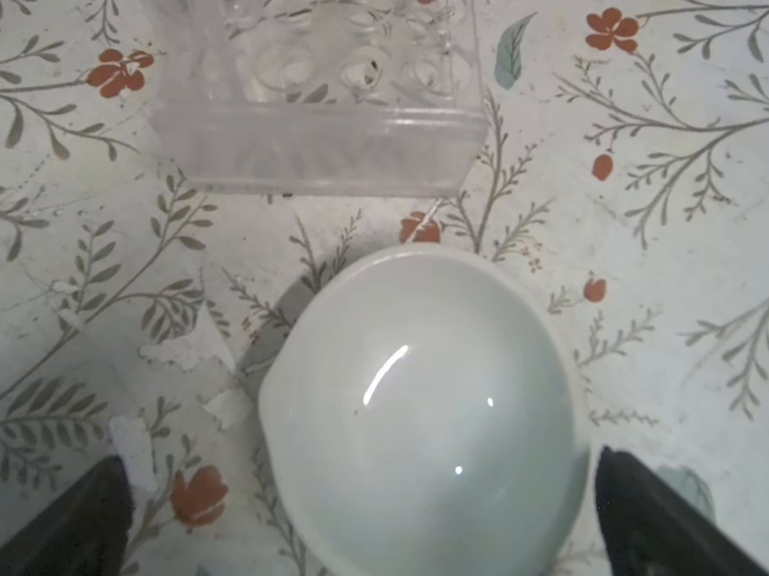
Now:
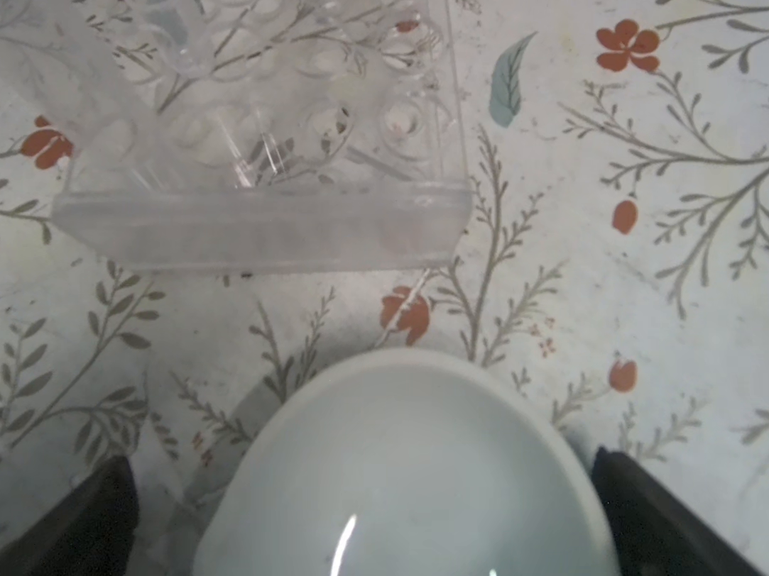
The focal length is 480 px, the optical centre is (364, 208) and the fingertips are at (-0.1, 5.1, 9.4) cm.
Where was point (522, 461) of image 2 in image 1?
[517, 338]
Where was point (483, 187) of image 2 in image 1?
[487, 136]
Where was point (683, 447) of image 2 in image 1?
[639, 345]
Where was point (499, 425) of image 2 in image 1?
[501, 307]
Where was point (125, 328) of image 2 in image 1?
[183, 233]
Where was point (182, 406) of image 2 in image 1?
[232, 296]
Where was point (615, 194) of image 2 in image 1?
[596, 149]
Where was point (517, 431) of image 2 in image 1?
[516, 312]
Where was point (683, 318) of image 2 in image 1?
[645, 248]
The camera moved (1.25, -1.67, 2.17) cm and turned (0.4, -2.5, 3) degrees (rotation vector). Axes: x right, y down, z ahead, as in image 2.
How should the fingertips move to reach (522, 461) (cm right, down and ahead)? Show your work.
Match in image 1: (517, 338)
Lens distortion: small
Without the rotation = (517, 338) rotated by (-0.4, 2.5, -3) degrees = (548, 335)
Disparity in y = 335 - 461 = -126 px
Pixels from centre = 335 - 208 = 127 px
Depth = (focal length * move down - pixels from centre * move ahead) / disparity = (480 * (-1.67) - 127 * 2.17) / (-126) = (-801.6 - 275.59) / (-126) = -1077.19 / (-126) = 8.5 cm
Right of the camera: about 2.8 cm
Down from the camera: about 4.2 cm
Offset = (right, down, depth) - fingertips = (2.8, 4.2, 8.5) - (-0.1, 5.1, 9.4) = (2.9, -0.9, -0.9) cm
Between the fingers? maybe
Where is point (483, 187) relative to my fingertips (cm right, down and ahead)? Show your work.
Match in image 1: (487, 136)
Lens distortion: small
Without the rotation = (487, 136) rotated by (-0.4, 2.5, -3) degrees = (506, 132)
Disparity in y = 132 - 187 = -55 px
Pixels from centre = 132 - 208 = -76 px
Depth = (focal length * move down - pixels from centre * move ahead) / disparity = (480 * (-1.67) - (-76) * 2.17) / (-55) = (-801.6 - (-164.92)) / (-55) = -636.68 / (-55) = 11.6 cm
Right of the camera = (x - centre x) * depth / focal length = (483 - 364) * 11.6 / 480 = 2.9 cm
Down from the camera = (y - centre y) * depth / focal length = (187 - 208) * 11.6 / 480 = -0.5 cm
Offset = (right, down, depth) - fingertips = (2.9, -0.5, 11.6) - (-0.1, 5.1, 9.4) = (3.0, -5.6, 2.2) cm
Between the fingers? no
